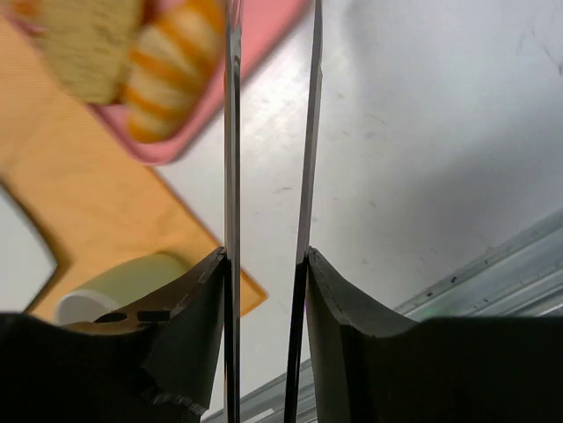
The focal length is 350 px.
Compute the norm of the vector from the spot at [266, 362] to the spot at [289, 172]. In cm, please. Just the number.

20.1

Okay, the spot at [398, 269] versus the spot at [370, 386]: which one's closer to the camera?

spot at [370, 386]

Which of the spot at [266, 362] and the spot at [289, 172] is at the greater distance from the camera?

spot at [266, 362]

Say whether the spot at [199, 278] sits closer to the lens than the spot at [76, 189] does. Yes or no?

yes

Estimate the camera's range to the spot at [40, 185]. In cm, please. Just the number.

36.8

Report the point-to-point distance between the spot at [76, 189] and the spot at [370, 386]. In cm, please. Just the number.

38.3

